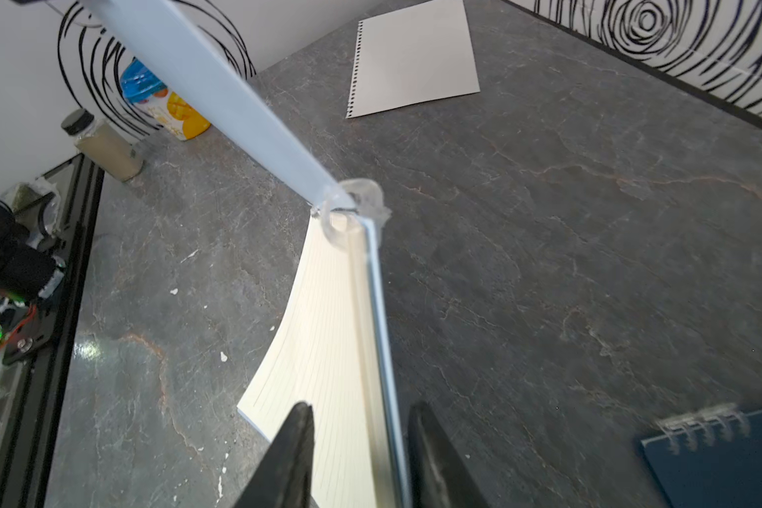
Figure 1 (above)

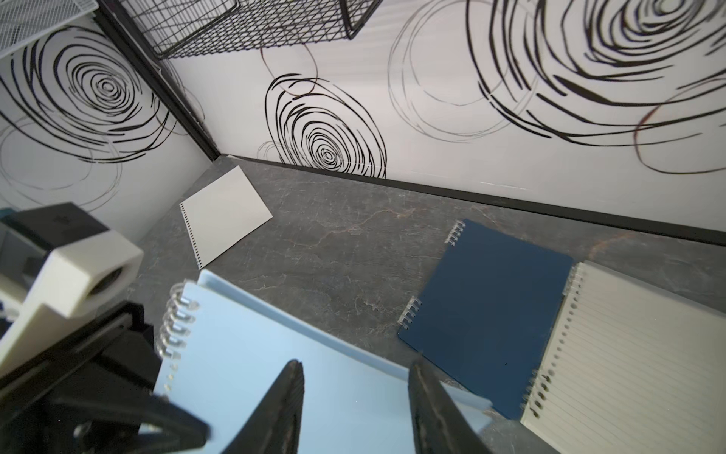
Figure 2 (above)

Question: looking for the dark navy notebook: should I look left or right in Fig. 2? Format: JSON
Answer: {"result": "right"}

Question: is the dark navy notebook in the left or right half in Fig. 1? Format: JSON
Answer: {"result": "right"}

